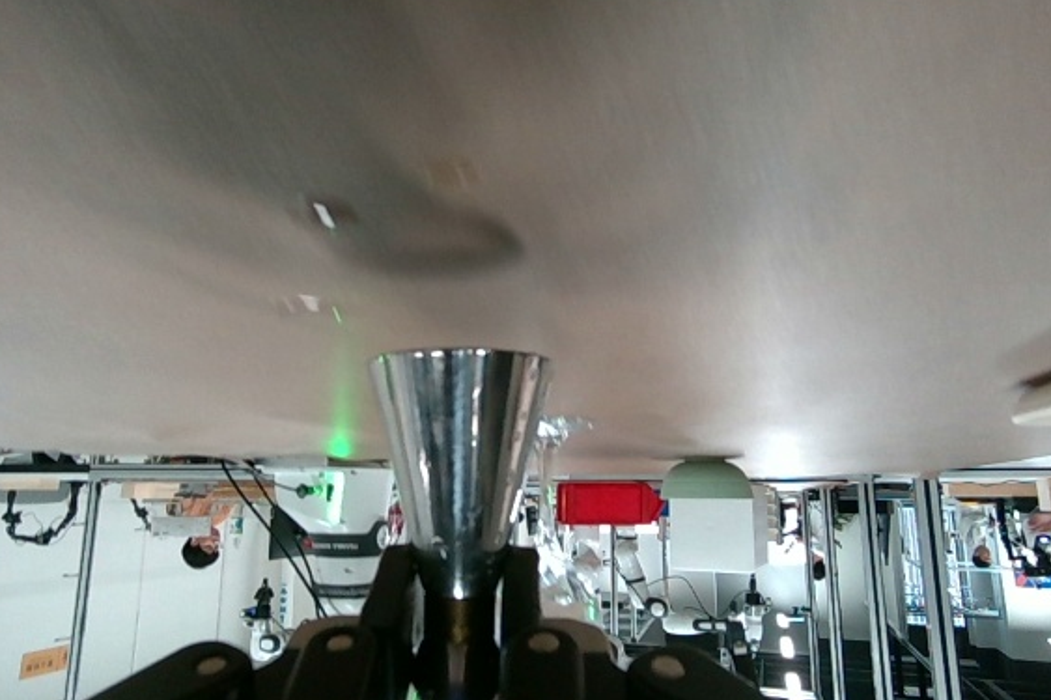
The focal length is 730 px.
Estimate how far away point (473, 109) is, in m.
0.10
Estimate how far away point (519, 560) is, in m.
0.15
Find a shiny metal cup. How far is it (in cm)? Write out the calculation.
Position in the image: (458, 407)
Endpoints: (460, 350), (460, 598)
Size in pixels = 598 - 350 = 248 px
Actual size ≈ 4.8 cm
Distance = focal length · actual size / size in pixels = 730 · 4.8 / 248 = 14.1 cm
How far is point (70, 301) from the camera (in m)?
0.20
